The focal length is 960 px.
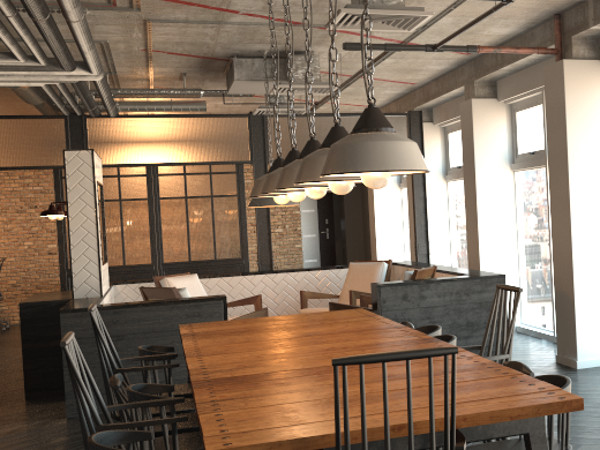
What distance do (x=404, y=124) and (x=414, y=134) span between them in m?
0.19

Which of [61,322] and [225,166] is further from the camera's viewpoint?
[225,166]

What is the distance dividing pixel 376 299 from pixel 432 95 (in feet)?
16.1

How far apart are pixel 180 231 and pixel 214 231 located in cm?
40

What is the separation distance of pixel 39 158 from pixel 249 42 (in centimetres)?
362

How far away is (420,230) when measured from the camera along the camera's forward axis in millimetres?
12710

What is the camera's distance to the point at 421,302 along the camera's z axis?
27.6 feet

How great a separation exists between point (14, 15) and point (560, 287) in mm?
4614

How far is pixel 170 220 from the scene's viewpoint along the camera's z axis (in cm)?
1337

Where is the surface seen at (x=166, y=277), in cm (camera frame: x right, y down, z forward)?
(-129, 55, 1078)

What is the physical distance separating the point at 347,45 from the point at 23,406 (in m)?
3.96

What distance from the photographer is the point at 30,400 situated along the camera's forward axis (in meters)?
9.09

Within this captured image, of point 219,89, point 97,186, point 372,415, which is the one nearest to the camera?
point 372,415

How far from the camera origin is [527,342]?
9.85 metres

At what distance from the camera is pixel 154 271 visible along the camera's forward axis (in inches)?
525

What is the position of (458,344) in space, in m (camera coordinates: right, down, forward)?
(1.37, 1.06, 8.45)

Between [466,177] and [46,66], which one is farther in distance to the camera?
[466,177]

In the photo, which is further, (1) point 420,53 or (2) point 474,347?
(1) point 420,53

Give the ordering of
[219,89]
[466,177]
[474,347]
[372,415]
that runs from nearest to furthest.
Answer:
1. [372,415]
2. [474,347]
3. [466,177]
4. [219,89]

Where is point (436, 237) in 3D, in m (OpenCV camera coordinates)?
(1.88, 0.17, 13.54)

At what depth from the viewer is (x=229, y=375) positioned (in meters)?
4.20

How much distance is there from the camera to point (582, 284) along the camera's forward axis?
26.1ft

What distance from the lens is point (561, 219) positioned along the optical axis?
816cm
